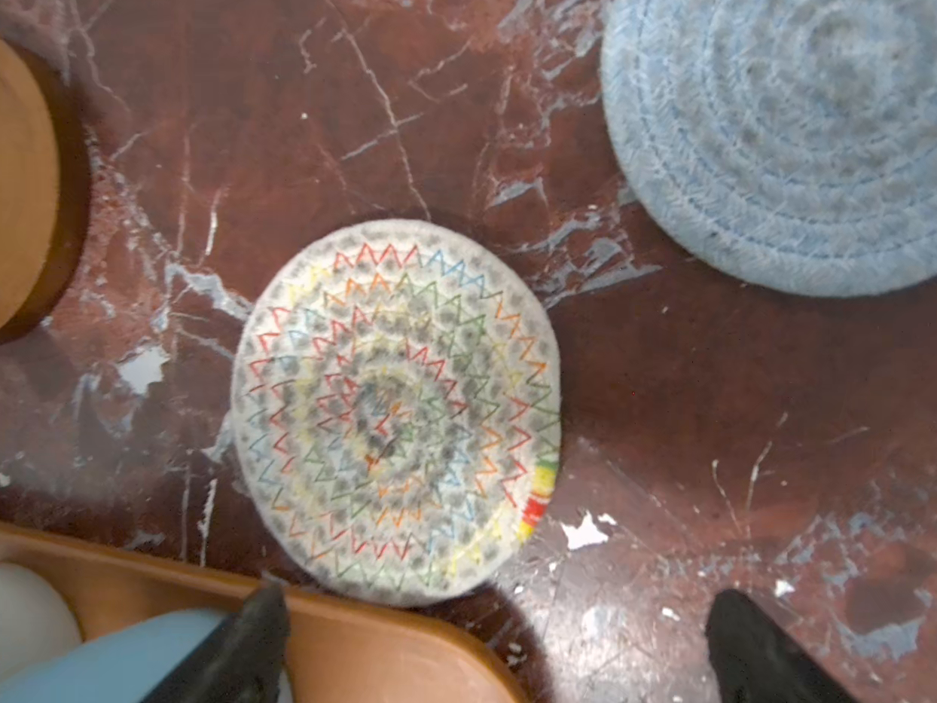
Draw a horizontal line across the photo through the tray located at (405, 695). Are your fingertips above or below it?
In the photo, the fingertips are above the tray located at (405, 695).
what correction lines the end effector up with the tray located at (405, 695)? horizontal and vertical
0.9 in left and 3.0 in down in the gripper's own frame.
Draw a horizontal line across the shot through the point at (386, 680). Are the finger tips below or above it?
The finger tips appear above the point at (386, 680) in the shot.
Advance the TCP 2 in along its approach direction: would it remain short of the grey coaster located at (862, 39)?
yes
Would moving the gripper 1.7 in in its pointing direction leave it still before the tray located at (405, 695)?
no
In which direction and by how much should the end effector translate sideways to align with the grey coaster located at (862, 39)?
About 3.6 in right.
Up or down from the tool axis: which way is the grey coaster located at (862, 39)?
To aim directly at the grey coaster located at (862, 39), the end effector must shift, in its own frame, up.
